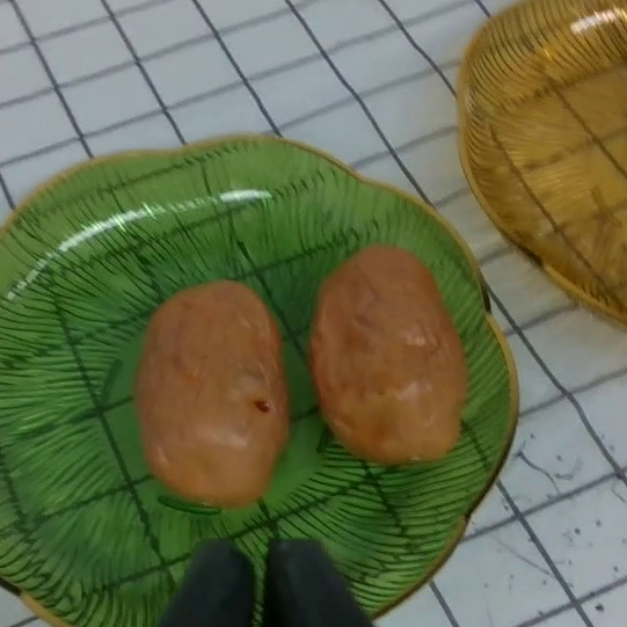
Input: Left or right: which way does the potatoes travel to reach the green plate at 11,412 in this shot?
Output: Left
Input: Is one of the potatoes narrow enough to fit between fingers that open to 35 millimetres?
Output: Nope
